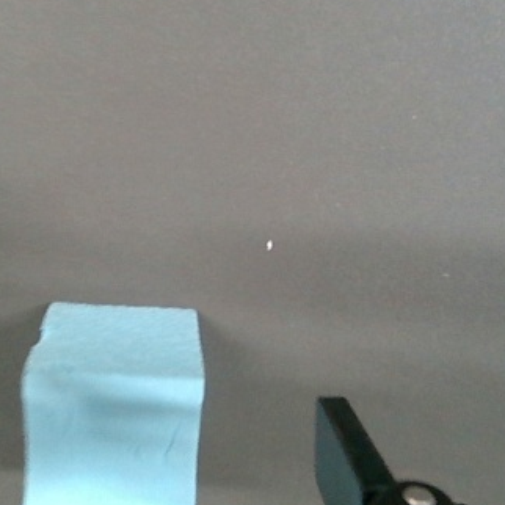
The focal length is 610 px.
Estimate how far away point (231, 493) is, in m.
0.268
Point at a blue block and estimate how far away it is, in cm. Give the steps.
Position in the image: (115, 374)
Edge pixels: (25, 420), (198, 427)
Size in the image = √((198 - 25)² + (427 - 420)²) = 173 px
Actual size ≈ 5.5 cm
Depth = focal length · actual size / size in the image = 610 · 5.5 / 173 = 19.4 cm
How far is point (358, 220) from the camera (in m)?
0.243
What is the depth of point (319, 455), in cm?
14.6
